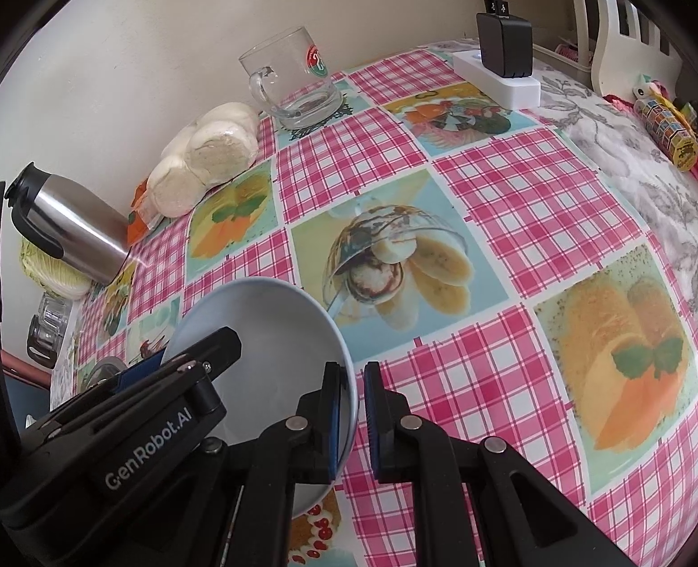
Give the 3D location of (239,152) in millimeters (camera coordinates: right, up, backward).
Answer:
(-116, 142, -255)

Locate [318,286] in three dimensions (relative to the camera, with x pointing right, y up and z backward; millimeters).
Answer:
(-20, -2, -176)

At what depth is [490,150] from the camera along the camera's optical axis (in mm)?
176

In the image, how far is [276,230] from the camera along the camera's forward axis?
0.21m

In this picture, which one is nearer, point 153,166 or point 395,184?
point 395,184

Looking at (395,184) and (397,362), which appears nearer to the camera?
(397,362)

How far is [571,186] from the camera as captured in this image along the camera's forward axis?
14.0cm

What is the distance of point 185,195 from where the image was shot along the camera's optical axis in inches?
10.69

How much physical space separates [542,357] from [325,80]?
32.3 centimetres

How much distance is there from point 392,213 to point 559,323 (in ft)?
0.41

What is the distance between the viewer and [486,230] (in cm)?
15.1

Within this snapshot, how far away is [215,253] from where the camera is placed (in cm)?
23.3

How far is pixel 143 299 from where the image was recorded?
10.12 inches

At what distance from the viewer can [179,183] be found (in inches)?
10.05

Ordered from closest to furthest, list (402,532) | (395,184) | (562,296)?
(402,532) < (562,296) < (395,184)

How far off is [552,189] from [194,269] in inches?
12.20

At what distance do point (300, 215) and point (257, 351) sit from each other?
0.12 meters

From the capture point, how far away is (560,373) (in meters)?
0.10

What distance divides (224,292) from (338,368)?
7.4 cm

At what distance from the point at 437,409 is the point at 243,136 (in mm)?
295

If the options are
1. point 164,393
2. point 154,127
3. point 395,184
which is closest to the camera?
point 164,393

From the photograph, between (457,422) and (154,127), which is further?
(154,127)

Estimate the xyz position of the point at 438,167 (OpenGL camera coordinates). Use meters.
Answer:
(0.066, 0.087, -0.185)
